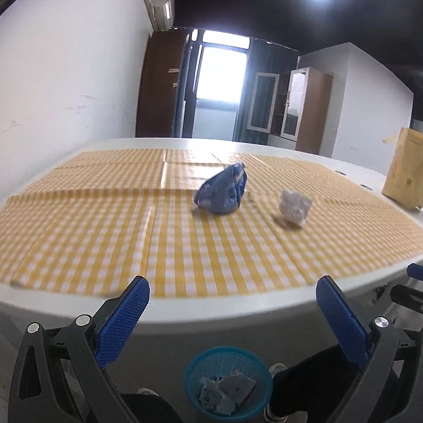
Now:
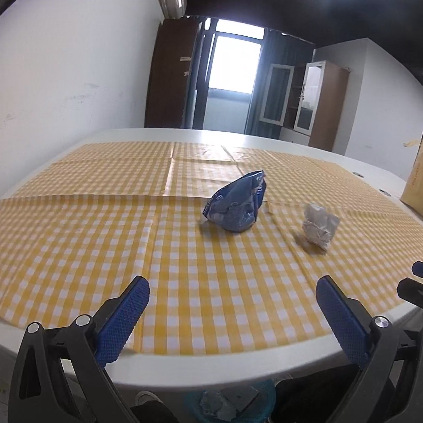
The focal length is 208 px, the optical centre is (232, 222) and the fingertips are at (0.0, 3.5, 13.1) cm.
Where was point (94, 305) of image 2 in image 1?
[99, 281]
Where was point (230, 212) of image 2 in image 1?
[216, 196]
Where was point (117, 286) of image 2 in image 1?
[120, 263]
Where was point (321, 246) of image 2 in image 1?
[296, 223]
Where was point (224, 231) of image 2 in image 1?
[212, 215]
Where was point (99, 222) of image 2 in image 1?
[102, 213]
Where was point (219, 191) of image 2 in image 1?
[207, 181]
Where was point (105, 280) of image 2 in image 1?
[110, 259]
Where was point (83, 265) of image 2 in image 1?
[89, 249]
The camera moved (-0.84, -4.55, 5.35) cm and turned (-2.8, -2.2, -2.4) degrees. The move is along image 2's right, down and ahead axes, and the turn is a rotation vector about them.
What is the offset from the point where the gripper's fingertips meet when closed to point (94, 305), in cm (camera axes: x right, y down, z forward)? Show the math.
Match in image 1: (99, 281)
Lens distortion: too large to triangulate
Depth ~ 15.7 cm
Right of the camera ~ -13.4 cm
Down from the camera ~ 8.0 cm
Offset = (right, down, depth) - fingertips = (-13.4, 8.0, 15.7) - (0.0, 3.5, 13.1) = (-13.4, 4.5, 2.6) cm
Would the fingertips close on that exact spot? no
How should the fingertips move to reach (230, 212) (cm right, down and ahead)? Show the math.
Match in image 1: (216, 196)
Lens distortion: small
With the camera's turn undone = (216, 196) rotated by (2.8, 2.2, 2.4) degrees = (225, 185)
Shift in y = 185 - 212 = -27 px
Pixels from centre = 185 - 222 = -37 px
Depth = (focal length * move down - pixels from centre * move ahead) / shift = (208 * (-4.55) - (-37) * 5.35) / (-27) = (-946.4 - (-197.95)) / (-27) = -748.45 / (-27) = 27.7 cm
Right of the camera = (x - centre x) * depth / focal length = (230 - 232) * 27.7 / 208 = -0.3 cm
Down from the camera = (y - centre y) * depth / focal length = (212 - 222) * 27.7 / 208 = -1.3 cm
Offset = (right, down, depth) - fingertips = (-0.3, -1.3, 27.7) - (0.0, 3.5, 13.1) = (-0.3, -4.8, 14.6) cm
Would the fingertips close on that exact spot? no
